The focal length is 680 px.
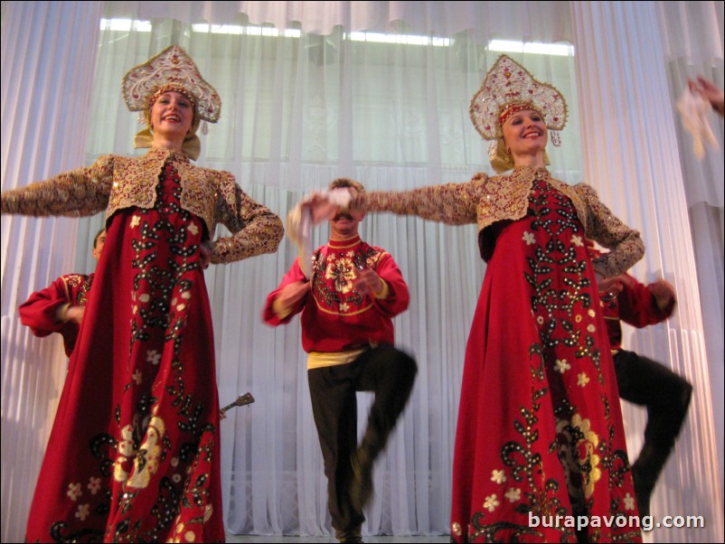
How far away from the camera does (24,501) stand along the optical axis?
2.36 m

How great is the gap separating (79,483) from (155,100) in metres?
1.29

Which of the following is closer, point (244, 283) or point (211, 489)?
point (211, 489)

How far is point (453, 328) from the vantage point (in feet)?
10.8

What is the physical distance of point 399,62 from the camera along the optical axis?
3469 millimetres

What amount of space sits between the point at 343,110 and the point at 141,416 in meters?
1.94

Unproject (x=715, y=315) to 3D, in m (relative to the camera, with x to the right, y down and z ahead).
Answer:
(1.83, 0.23, 3.53)

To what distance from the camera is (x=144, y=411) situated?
1825 millimetres

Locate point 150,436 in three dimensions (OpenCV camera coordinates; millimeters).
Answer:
(-548, 424, 1760)

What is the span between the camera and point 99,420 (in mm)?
1833

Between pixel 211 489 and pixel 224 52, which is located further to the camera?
pixel 224 52

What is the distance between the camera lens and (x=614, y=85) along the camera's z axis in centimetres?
317

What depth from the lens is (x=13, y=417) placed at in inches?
93.7

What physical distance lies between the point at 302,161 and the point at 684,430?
79.0 inches

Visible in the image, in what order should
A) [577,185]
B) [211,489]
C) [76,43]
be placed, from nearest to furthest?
[211,489], [577,185], [76,43]

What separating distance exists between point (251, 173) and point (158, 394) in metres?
1.57

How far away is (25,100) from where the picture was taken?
280cm

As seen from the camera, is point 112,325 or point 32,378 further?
point 32,378

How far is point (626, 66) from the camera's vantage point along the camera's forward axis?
321 centimetres

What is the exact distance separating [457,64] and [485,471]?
231 cm

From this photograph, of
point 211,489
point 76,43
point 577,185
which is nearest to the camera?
point 211,489

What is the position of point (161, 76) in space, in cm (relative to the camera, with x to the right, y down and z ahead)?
(-72, -70, 243)

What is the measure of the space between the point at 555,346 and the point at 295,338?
1484mm
